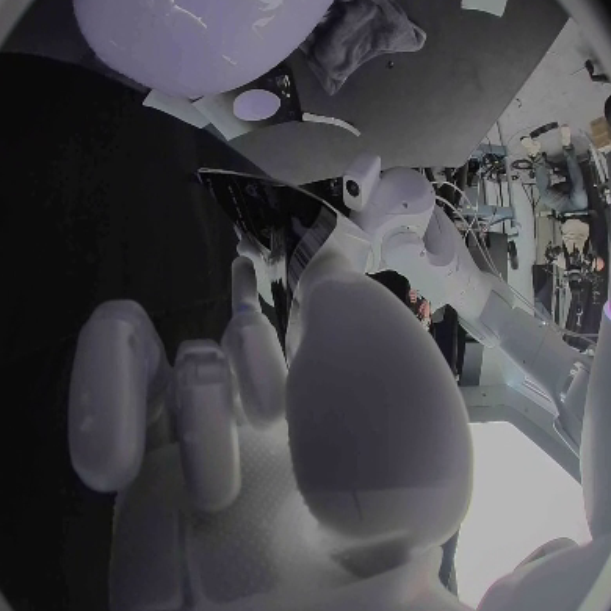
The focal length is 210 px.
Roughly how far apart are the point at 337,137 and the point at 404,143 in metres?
0.172

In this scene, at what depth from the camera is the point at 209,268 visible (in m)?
0.796

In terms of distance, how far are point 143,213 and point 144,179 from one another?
93 mm

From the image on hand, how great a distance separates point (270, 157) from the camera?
0.507m

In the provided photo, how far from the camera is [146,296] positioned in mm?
525

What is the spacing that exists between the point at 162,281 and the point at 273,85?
562 mm

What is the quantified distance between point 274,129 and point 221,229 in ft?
1.856

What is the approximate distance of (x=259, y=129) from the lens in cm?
39.0

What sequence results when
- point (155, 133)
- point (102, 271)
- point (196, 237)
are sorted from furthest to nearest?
point (196, 237), point (155, 133), point (102, 271)

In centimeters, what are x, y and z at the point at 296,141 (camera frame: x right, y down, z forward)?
(-1.6, -31.3, 44.9)

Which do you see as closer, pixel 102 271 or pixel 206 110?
pixel 206 110

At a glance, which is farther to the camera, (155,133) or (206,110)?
(155,133)

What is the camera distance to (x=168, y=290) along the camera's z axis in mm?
607

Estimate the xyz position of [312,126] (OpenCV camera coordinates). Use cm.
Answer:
(1.9, -31.0, 39.7)

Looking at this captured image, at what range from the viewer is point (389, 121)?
371 mm

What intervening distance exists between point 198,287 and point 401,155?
0.768 meters

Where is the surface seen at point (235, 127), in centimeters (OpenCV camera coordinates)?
(-13.7, -29.4, 36.2)

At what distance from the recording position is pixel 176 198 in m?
0.626

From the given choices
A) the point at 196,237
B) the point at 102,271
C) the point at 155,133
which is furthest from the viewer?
the point at 196,237

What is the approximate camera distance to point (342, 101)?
12.74 inches

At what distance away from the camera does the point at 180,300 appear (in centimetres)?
65.7

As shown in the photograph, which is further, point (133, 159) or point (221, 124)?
point (133, 159)

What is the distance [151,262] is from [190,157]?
1.261 feet
